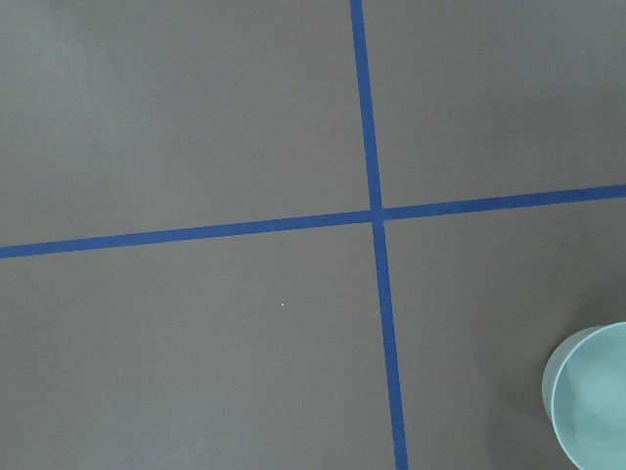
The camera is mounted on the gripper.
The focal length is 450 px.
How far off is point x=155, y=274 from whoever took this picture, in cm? 38.6 centimeters.
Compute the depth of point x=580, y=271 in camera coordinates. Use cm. 36.2 centimeters.
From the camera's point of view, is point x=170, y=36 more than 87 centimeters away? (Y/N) N.
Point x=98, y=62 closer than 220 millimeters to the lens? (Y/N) N.
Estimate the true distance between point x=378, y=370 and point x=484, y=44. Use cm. 28.0 centimeters.
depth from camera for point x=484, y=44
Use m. 0.370 meters.
